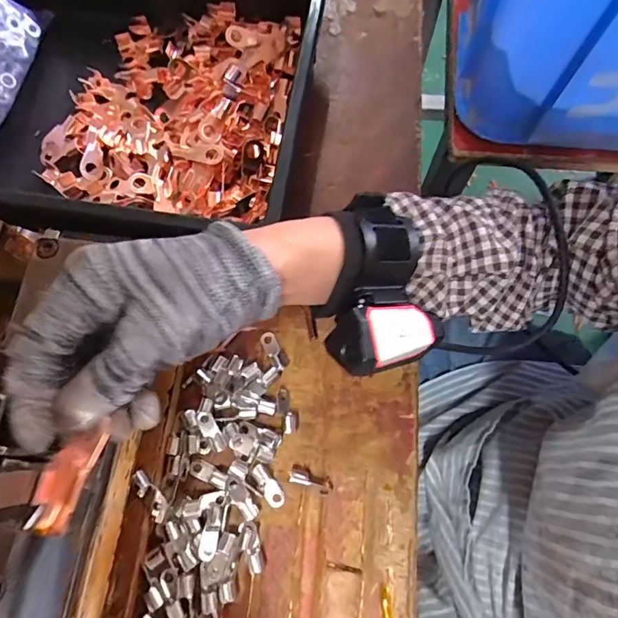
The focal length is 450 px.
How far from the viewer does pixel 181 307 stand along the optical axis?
187 millimetres

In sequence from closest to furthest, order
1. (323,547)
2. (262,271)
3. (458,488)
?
1. (262,271)
2. (323,547)
3. (458,488)

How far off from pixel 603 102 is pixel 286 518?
39.4cm

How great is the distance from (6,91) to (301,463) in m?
0.392

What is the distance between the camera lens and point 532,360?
1.573 feet

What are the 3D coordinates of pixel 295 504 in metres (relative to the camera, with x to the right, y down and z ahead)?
(-0.010, 0.138, 0.314)

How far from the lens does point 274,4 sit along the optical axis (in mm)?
387

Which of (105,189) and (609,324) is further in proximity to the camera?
(105,189)

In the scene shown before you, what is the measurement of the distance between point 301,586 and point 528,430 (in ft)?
0.774

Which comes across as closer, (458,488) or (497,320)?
(497,320)

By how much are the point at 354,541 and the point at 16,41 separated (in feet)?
1.613

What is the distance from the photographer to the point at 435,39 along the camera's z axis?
1.117 m

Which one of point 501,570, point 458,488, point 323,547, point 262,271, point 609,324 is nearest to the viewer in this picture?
point 262,271

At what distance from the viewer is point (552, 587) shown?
0.801 ft

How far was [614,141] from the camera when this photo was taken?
0.379 meters

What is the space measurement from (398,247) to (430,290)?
39 millimetres

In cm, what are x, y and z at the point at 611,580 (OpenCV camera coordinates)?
(12.6, 11.4, 18.8)

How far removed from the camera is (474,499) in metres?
0.407

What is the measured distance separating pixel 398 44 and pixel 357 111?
79 millimetres

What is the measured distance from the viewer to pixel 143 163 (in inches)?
14.87

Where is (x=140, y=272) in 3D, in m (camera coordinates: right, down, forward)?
(-0.070, -0.015, 0.185)

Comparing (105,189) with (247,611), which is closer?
(247,611)

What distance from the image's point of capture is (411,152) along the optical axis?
384 millimetres
